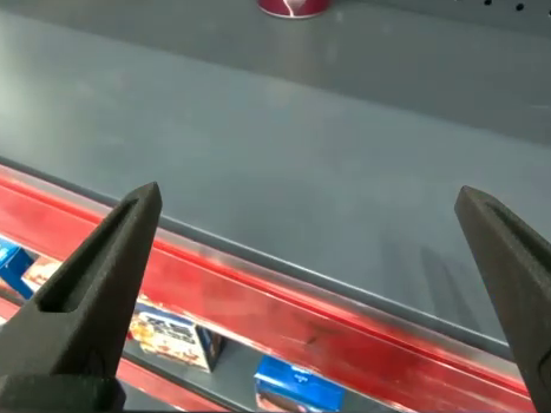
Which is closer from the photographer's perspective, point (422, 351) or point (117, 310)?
point (117, 310)

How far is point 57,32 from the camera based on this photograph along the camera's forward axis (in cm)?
28.0

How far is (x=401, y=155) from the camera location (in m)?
0.201

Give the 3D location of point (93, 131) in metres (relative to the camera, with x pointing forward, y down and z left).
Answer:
(0.213, -0.041, 0.099)

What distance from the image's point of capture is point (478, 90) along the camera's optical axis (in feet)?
0.778

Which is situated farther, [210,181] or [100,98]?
[100,98]

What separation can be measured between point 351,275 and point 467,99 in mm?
146

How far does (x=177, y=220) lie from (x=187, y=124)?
67 millimetres

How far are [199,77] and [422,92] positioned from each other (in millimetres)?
139

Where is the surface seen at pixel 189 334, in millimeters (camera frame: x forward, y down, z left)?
(416, 137, 92)

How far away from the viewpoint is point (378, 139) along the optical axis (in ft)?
0.683

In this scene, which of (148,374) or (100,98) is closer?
(100,98)

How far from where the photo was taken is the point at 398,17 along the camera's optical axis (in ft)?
0.960

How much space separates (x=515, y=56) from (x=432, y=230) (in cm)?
17.5

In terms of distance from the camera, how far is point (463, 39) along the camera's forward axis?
0.275 m

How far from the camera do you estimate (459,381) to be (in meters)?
0.145

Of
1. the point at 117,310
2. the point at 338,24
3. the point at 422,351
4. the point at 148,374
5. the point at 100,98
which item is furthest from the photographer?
the point at 148,374

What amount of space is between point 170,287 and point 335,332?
0.081 meters

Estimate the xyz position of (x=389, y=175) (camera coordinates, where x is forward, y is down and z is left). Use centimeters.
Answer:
(19.2, -1.6, -5.7)

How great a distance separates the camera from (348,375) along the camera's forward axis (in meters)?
0.165

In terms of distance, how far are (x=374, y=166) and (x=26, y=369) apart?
0.167 m

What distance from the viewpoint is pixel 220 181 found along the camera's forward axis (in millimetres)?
190

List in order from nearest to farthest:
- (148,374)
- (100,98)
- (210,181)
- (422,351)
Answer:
(422,351) → (210,181) → (100,98) → (148,374)
